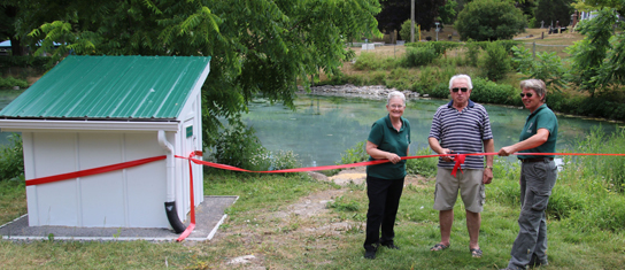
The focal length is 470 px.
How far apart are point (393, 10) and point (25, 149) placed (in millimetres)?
51603

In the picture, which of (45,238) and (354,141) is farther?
(354,141)

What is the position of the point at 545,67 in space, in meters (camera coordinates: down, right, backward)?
(-3.45, 11.85, -23.90)

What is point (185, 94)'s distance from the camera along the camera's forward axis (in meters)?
5.22

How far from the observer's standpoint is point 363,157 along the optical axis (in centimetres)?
1065

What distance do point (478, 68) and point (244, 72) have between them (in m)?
25.5

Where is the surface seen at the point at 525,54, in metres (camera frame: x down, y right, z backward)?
(-4.36, 11.55, -25.44)

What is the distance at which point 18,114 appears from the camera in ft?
16.4

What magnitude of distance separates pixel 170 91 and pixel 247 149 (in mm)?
4541

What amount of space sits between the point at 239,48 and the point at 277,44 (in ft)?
2.40

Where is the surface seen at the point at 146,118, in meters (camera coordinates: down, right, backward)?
(-0.16, -1.68, -4.84)

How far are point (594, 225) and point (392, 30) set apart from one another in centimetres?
5171

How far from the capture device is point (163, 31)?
7.44m

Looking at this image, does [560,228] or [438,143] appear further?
[560,228]

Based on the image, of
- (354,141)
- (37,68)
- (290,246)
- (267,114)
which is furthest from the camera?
(37,68)

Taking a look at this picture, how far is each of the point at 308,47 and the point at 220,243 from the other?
17.9 ft

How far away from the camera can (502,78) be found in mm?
30176

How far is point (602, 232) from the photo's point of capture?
502 centimetres

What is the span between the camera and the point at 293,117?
21520 millimetres

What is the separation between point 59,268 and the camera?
13.5 ft

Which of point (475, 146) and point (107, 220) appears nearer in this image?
point (475, 146)

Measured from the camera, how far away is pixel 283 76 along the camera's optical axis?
32.8ft

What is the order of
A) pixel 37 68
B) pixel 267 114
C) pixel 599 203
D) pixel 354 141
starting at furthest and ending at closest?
pixel 37 68 > pixel 267 114 > pixel 354 141 > pixel 599 203
